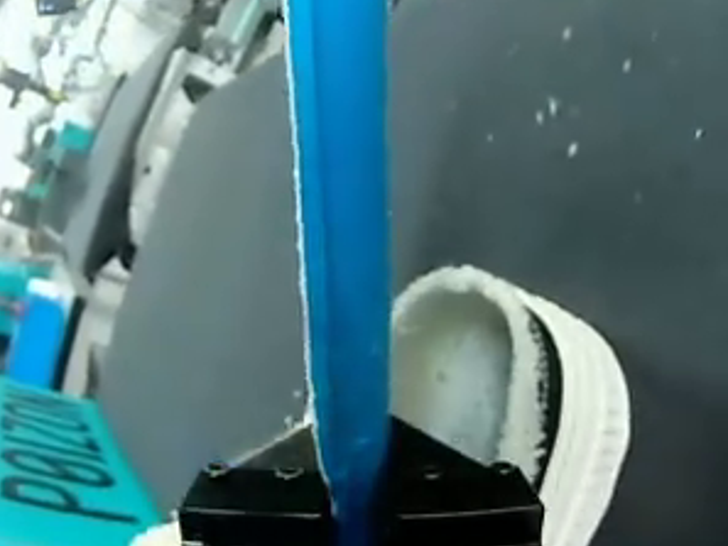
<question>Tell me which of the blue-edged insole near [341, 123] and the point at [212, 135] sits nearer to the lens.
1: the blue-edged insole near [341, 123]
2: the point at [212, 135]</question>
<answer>1</answer>
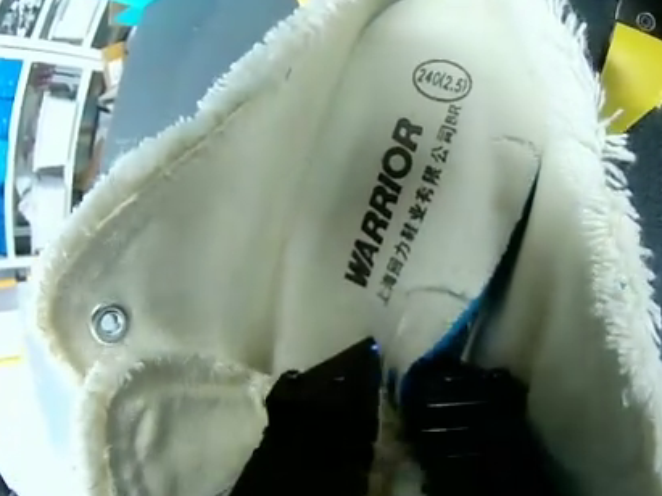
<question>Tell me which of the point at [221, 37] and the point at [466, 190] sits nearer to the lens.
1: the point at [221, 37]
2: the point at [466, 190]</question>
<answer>2</answer>
